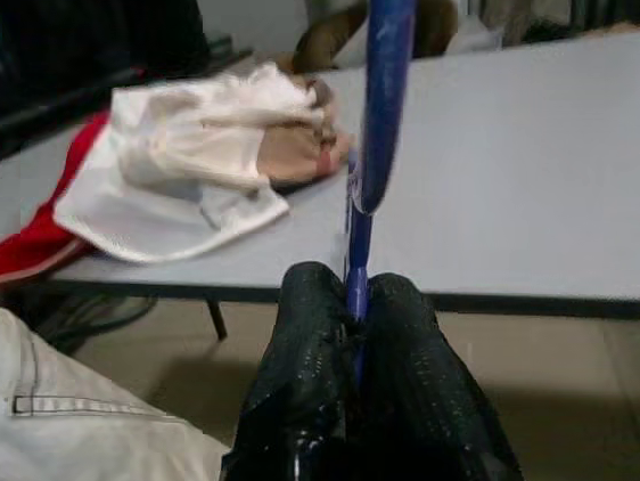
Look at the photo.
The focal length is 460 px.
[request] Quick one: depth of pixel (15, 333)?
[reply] About 9.9 inches.
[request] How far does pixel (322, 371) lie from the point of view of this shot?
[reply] About 2.5 inches.
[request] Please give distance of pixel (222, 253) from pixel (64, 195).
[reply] About 6.3 inches.
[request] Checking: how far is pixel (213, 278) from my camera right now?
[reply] About 14.6 inches.
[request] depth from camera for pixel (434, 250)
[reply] About 13.8 inches.
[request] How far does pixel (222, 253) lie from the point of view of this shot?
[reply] About 15.6 inches.
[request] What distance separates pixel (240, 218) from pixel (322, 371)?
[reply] About 14.6 inches.
